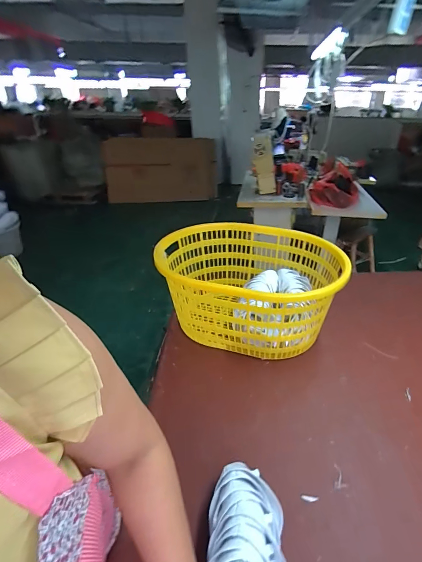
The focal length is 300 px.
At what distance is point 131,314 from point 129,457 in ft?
7.247

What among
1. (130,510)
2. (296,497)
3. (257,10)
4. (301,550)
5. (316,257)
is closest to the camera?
(130,510)

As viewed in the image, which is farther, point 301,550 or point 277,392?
point 277,392

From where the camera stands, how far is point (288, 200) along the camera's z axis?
6.927ft

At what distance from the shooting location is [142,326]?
2376 millimetres

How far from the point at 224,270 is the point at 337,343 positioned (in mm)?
532

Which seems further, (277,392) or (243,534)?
(277,392)

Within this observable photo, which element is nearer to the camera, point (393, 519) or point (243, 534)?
point (243, 534)

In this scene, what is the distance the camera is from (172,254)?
1.097 meters

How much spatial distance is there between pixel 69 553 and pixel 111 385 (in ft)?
0.413

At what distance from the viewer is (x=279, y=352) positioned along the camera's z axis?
0.897 m

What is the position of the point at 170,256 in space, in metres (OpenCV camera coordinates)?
(-0.130, -0.082, 1.091)

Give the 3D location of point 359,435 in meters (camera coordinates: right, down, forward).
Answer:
(0.373, 0.388, 0.690)

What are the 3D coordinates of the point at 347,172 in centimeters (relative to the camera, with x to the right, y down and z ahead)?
(106.3, -82.8, 218.3)

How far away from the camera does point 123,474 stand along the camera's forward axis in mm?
370

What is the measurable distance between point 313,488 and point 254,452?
0.488 feet

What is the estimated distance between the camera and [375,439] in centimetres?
67.8

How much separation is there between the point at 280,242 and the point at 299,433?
66.4 cm

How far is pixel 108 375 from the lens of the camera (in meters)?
0.313

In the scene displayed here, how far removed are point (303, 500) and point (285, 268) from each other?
74.5 cm

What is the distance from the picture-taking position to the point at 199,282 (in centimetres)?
79.7

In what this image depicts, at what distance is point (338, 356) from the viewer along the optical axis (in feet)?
3.011

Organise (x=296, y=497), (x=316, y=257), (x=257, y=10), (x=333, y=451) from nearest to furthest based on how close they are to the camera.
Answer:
(x=296, y=497)
(x=333, y=451)
(x=316, y=257)
(x=257, y=10)
